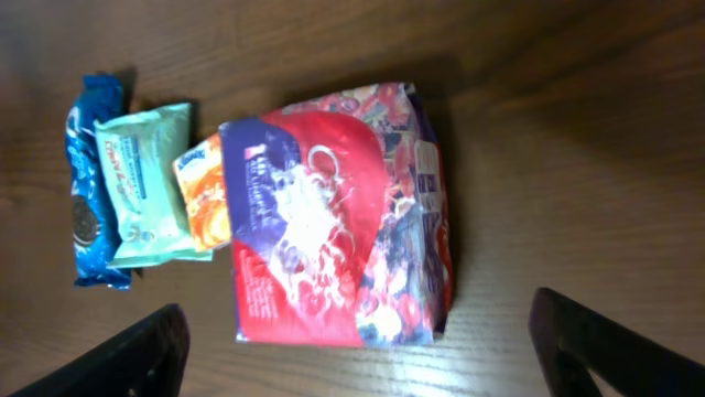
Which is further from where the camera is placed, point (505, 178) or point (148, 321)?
point (505, 178)

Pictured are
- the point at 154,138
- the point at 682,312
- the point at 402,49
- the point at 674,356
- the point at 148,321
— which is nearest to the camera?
the point at 674,356

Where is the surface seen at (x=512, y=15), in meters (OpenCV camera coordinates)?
(0.089, -0.098, 0.192)

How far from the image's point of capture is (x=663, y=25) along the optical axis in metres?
0.166

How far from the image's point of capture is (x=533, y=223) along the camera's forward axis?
0.191 meters

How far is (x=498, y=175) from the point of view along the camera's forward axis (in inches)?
7.77

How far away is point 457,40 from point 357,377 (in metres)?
0.219

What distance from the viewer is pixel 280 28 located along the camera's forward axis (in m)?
0.252

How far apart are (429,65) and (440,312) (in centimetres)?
13.9

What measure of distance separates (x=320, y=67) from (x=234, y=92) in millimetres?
75

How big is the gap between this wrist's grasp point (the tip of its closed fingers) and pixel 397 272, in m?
0.072

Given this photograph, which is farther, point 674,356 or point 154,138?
point 154,138

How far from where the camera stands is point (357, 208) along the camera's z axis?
0.556 ft

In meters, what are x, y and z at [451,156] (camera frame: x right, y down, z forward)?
(0.059, -0.024, 0.207)

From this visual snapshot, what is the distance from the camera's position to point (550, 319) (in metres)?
0.089

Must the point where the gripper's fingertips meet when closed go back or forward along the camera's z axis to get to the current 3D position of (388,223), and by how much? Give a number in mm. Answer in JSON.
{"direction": "forward", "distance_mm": 70}

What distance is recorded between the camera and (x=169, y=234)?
26.0 cm

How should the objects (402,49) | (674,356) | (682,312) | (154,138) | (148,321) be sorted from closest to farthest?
(674,356)
(148,321)
(682,312)
(402,49)
(154,138)

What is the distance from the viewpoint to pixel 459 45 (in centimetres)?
20.4

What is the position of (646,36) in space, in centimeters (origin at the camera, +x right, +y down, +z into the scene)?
(14.2, -7.6, 16.9)

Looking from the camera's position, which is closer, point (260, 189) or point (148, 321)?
point (148, 321)

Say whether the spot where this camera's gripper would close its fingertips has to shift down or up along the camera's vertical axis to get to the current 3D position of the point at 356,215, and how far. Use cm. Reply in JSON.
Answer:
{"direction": "up", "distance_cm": 2.6}

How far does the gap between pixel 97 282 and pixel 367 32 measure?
30.8 centimetres

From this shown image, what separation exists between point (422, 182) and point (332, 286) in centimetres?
6.6

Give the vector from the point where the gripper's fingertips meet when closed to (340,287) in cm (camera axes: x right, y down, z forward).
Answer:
(-0.4, 0.9, 7.8)

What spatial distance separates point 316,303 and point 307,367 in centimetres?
9.9

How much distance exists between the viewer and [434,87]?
0.690 feet
